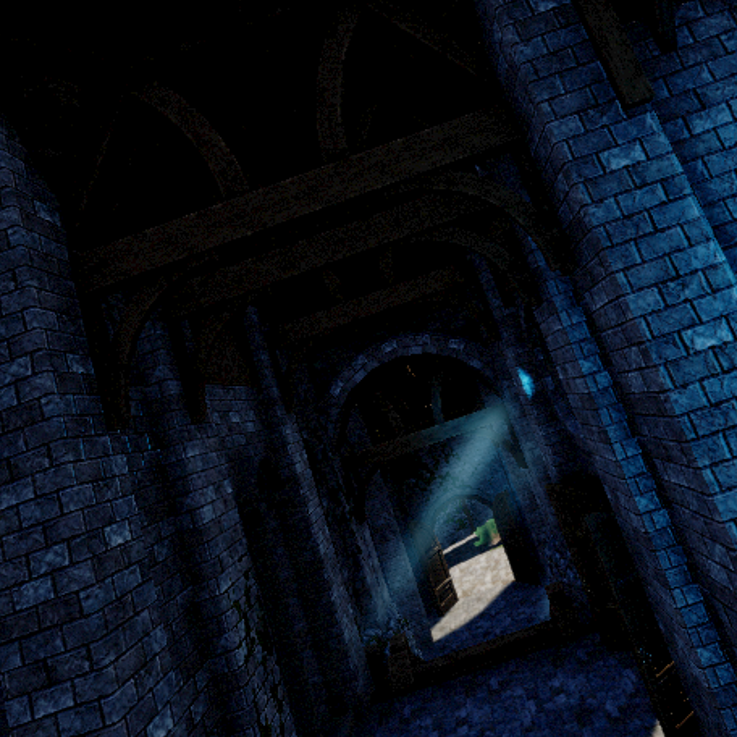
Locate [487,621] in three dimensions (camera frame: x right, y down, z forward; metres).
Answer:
(4.13, 8.52, 18.69)

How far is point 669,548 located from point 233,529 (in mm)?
4883

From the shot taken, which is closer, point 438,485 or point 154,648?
point 154,648

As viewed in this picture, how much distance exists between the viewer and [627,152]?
3756mm

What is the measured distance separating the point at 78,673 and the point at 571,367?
5.18 metres

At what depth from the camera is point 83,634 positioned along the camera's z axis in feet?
13.5

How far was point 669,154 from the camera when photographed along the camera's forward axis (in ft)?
12.2

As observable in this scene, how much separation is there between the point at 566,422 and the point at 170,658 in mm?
6248

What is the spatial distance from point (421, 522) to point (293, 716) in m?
14.0

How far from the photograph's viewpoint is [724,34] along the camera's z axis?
3.97 meters

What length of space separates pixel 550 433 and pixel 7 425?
786cm

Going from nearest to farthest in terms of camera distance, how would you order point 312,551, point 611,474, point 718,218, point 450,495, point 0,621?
point 718,218 < point 0,621 < point 611,474 < point 312,551 < point 450,495

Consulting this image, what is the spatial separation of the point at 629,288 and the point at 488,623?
17.5 metres

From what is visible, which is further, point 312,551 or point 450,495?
point 450,495

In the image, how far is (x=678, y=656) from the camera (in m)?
5.90

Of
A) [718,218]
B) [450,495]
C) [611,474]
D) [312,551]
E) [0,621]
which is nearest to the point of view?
[718,218]

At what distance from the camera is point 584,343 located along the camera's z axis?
5558 millimetres

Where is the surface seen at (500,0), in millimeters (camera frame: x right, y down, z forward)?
(1107, -3082, 3953)

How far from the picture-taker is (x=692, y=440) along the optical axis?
11.8ft

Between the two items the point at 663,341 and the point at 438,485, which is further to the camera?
the point at 438,485

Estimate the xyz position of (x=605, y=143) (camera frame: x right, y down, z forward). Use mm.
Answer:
(1859, -1768, 3785)

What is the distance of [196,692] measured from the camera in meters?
5.55

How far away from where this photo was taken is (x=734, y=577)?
3.69m
